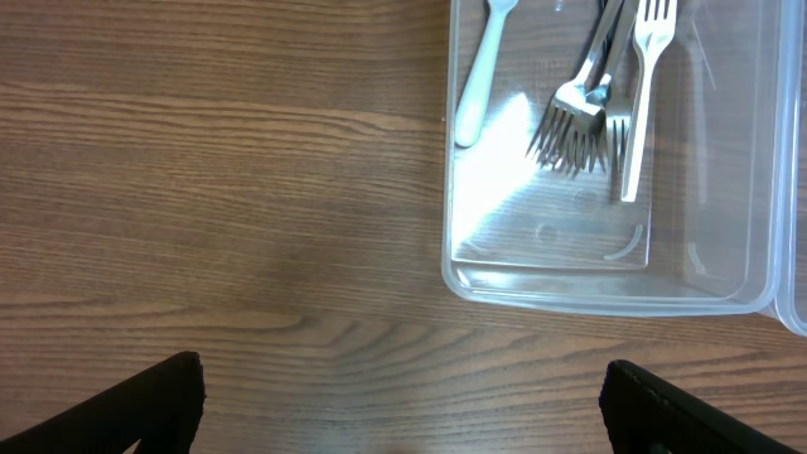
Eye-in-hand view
**Question:** Need the left-right offset of the white plastic fork near x=653, y=29 wrt the fingertips. Measure in m.
**Answer:** right: 0.188 m

**Question:** fingertips to the white plastic fork near x=653, y=29, forward component along the gripper's pointing direction only? Measure in m.
**Answer:** 0.271 m

**Question:** Should the gripper go up or down in the onboard camera view so it's aimed squarely at the white plastic fork near x=653, y=29?
**Answer:** up

